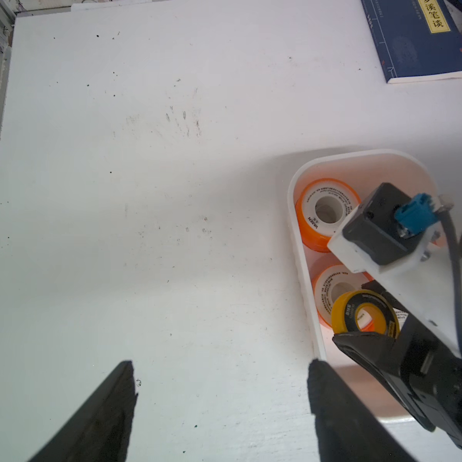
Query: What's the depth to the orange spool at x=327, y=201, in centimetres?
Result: ~29.8cm
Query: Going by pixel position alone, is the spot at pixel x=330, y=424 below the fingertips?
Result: Yes
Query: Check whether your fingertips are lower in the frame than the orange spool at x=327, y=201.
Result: Yes
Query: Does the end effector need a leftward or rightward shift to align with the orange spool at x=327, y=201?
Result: Right
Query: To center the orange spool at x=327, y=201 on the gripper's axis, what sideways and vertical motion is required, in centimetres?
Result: Right: 11.2cm, down: 2.1cm
